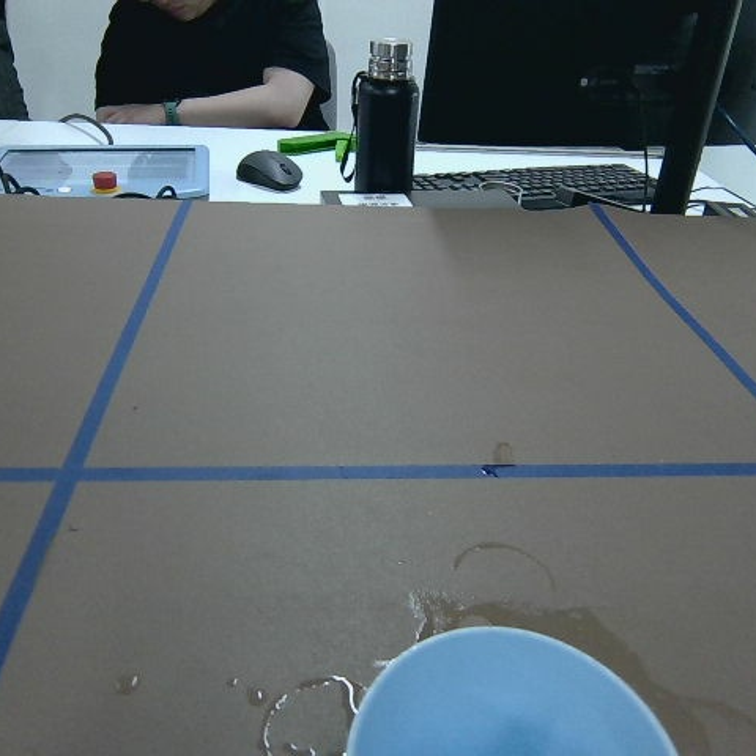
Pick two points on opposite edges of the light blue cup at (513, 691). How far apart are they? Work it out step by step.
True size ≈ 7.2 cm
Edges: (369, 691), (632, 691)
Size in the image = 632 - 369 = 263 px
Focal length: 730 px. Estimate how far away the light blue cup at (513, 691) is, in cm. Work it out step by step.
Distance = focal length · true size / size in the image = 730 · 7.2 / 263 = 20.0 cm
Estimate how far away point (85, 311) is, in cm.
49.8
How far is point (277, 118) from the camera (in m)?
1.45
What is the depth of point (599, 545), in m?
0.34
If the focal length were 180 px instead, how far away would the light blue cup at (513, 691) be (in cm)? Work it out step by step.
Distance = focal length · true size / size in the image = 180 · 7.2 / 263 = 4.9 cm
